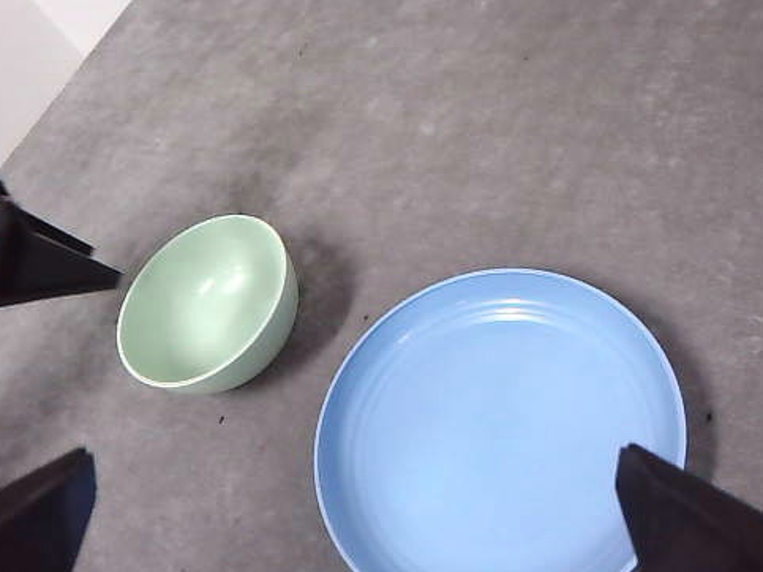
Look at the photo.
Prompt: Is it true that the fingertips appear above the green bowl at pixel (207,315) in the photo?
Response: No.

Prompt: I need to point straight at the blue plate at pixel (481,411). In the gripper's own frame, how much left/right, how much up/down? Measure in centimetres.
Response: In gripper coordinates, pointing the fingers straight at the blue plate at pixel (481,411) calls for a shift of 7.2 centimeters to the right and 13.6 centimeters down.

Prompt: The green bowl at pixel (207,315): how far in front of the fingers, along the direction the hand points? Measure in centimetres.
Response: Looking down the gripper's axis, the fingertips are behind the green bowl at pixel (207,315) by 39.3 centimeters.

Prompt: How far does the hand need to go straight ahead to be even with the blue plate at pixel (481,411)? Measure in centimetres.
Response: Projected onto the approach axis, the distance from the fingertips to the blue plate at pixel (481,411) comes to 25.3 centimeters.

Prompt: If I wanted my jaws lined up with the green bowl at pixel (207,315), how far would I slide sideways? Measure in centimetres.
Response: I need to move sideways to line up with the green bowl at pixel (207,315), and the move is 11.2 centimeters to the left.

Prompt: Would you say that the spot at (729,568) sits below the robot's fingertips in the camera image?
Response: Yes.

